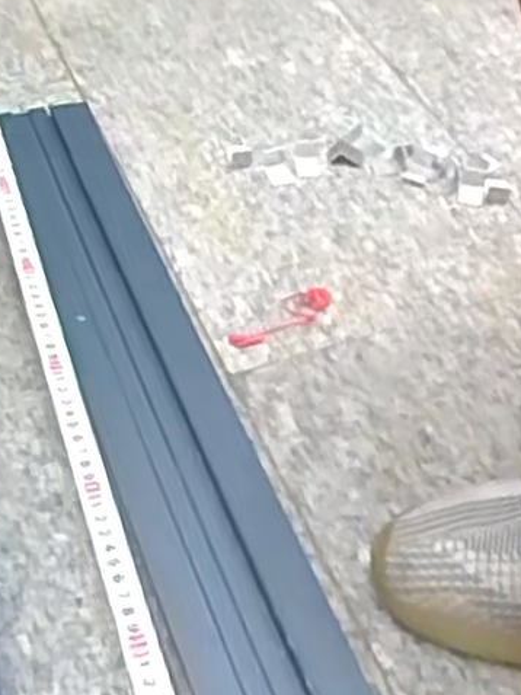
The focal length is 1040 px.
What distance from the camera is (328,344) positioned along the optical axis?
772 millimetres

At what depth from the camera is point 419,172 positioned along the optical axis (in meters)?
0.899

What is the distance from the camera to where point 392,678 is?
60.0 centimetres

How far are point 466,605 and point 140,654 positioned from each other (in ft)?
0.633

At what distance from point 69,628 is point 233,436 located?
0.147m

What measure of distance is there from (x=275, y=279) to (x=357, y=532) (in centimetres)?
23.4

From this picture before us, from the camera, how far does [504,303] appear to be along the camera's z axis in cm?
80.5

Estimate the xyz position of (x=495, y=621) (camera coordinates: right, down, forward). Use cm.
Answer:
(13.2, 15.4, 58.8)

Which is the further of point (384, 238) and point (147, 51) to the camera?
point (147, 51)

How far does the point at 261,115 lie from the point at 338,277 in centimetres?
21.9

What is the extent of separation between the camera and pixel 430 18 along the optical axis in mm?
1083

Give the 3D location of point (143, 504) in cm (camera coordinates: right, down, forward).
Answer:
(-6.5, 8.7, 58.1)

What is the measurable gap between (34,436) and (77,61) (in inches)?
17.65

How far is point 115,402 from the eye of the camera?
63.4 centimetres

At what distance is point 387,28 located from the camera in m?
1.065

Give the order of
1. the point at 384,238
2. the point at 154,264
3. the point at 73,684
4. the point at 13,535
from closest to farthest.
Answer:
the point at 73,684 → the point at 13,535 → the point at 154,264 → the point at 384,238

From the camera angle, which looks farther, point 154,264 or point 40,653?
point 154,264

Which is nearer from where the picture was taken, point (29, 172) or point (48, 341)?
point (48, 341)

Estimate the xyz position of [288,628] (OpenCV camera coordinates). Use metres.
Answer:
(0.015, 0.149, 0.555)

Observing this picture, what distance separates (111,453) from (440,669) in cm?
22.8

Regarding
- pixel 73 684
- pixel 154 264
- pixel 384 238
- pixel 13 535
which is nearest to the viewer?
pixel 73 684

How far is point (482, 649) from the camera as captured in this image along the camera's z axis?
607 millimetres

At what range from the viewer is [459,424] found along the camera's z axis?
2.375ft
